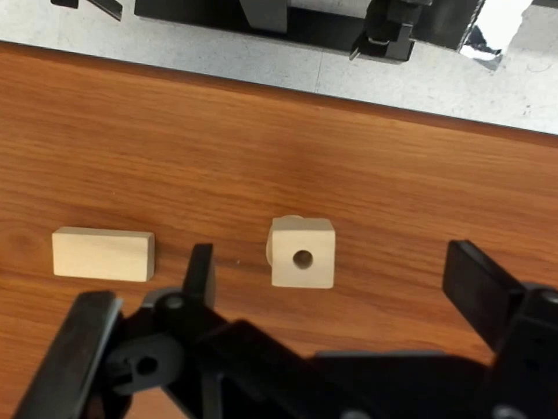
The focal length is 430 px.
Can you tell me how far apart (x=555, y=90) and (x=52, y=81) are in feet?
3.48

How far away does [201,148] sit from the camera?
25.7cm

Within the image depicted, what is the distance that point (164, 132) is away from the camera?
257mm

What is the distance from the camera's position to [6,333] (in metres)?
0.29

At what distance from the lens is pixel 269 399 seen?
7.6cm

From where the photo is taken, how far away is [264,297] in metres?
0.28

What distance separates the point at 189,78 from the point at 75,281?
152mm

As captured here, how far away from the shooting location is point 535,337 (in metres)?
0.10

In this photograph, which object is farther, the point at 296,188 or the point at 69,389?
the point at 296,188

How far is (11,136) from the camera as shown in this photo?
0.26m

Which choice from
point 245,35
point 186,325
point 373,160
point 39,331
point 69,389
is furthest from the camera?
point 245,35

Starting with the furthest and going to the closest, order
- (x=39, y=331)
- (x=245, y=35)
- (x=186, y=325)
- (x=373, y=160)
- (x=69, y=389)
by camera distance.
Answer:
(x=245, y=35) → (x=39, y=331) → (x=373, y=160) → (x=186, y=325) → (x=69, y=389)

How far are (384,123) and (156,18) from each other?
32.83 inches

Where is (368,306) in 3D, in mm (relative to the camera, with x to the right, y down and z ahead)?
(57, 62, 273)

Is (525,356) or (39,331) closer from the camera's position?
(525,356)

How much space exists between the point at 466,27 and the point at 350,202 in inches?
4.90

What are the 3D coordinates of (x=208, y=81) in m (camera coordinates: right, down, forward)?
(-0.042, -0.076, 0.252)

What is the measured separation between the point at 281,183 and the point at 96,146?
11.7 cm

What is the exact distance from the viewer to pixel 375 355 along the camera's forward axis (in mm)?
97

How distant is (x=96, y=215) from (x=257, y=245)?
0.10 m

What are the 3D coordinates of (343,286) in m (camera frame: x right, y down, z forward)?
(0.040, 0.048, 0.271)

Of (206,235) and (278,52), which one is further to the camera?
(278,52)

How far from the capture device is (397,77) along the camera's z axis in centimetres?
98.0
